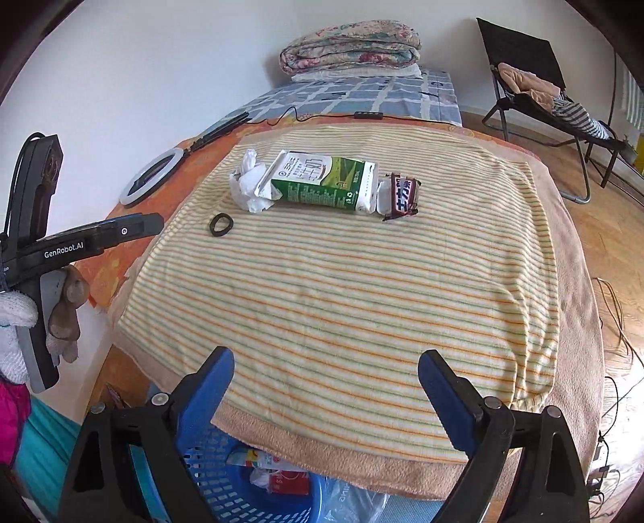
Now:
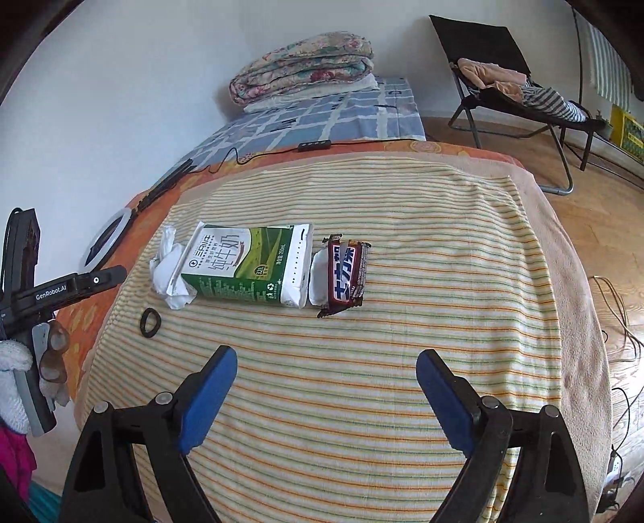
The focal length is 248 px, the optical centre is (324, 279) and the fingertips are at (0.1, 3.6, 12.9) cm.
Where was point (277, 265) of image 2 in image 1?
[354, 182]
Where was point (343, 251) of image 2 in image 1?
[402, 182]
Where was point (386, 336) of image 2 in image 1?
[432, 239]
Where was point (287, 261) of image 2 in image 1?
[361, 181]
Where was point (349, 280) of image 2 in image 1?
[407, 199]
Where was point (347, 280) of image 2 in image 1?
[406, 199]
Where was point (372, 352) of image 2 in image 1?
[422, 247]
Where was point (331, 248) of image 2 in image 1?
[393, 179]
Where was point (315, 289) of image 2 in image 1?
[380, 204]
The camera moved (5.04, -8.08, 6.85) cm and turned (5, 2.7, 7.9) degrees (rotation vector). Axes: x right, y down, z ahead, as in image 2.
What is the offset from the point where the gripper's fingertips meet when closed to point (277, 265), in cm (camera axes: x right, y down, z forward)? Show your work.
Same point in image 1: (354, 182)
Lens distortion: too large to triangulate
Depth by eye ≈ 22.0 cm
Right of the camera = (x - centre x) * depth / focal length = (277 - 324) * 22.0 / 248 = -4.2 cm
Down from the camera = (y - centre y) * depth / focal length = (265 - 279) * 22.0 / 248 = -1.2 cm
Offset = (right, down, depth) - fingertips = (-4.2, -1.2, 22.0) - (0.1, 3.6, 12.9) = (-4.3, -4.8, 9.1) cm
Between the fingers? no
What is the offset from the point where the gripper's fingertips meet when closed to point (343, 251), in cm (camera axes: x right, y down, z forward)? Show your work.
Same point in image 1: (402, 182)
Lens distortion: too large to triangulate
Depth by eye ≈ 22.1 cm
Right of the camera = (x - centre x) * depth / focal length = (343 - 324) * 22.1 / 248 = 1.7 cm
Down from the camera = (y - centre y) * depth / focal length = (251 - 279) * 22.1 / 248 = -2.5 cm
Offset = (right, down, depth) - fingertips = (1.7, -2.5, 22.1) - (0.1, 3.6, 12.9) = (1.6, -6.1, 9.2) cm
Between the fingers? no
